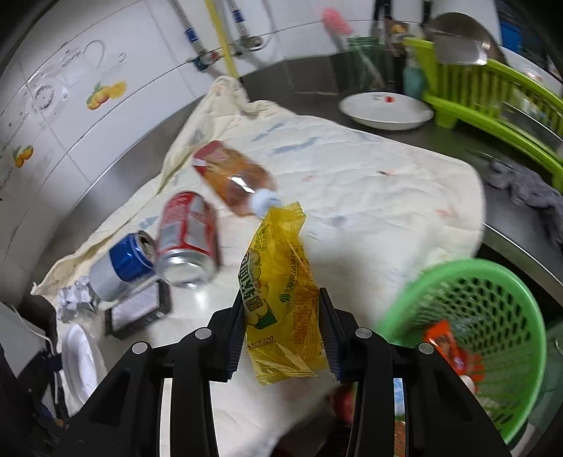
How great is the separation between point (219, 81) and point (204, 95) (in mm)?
66

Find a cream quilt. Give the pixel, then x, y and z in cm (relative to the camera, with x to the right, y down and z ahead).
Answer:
[369,196], at (10.3, -4.9, 23.1)

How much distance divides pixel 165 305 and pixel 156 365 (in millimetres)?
177

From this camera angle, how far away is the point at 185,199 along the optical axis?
234 mm

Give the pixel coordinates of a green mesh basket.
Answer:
(493, 337)

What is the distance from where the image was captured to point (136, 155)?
15.14 inches

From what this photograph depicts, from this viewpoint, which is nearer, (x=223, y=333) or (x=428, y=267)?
(x=223, y=333)

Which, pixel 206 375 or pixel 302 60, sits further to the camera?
pixel 302 60

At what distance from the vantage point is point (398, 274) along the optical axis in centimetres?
17.7

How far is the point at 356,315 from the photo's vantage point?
167 millimetres

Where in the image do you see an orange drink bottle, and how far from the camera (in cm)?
[235, 179], 22.9 cm

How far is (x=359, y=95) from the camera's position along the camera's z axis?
0.38m

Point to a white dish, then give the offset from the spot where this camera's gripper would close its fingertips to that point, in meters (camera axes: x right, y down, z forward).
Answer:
(383, 112), offset (0.213, -0.300, 0.229)

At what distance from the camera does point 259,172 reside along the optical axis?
237 mm

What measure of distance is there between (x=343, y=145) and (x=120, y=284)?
38.0cm

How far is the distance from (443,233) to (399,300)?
9.3 cm

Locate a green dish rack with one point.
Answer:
[493,102]

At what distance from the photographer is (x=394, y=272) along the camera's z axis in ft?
0.58

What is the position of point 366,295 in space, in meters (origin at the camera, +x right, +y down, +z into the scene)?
(0.074, 0.049, 0.174)

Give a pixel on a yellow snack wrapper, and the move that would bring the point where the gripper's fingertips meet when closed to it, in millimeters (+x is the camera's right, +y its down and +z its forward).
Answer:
(281,295), offset (-1, -9, -27)

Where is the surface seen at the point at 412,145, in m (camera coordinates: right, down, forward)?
(0.214, -0.152, 0.280)

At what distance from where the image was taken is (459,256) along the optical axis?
19.3cm
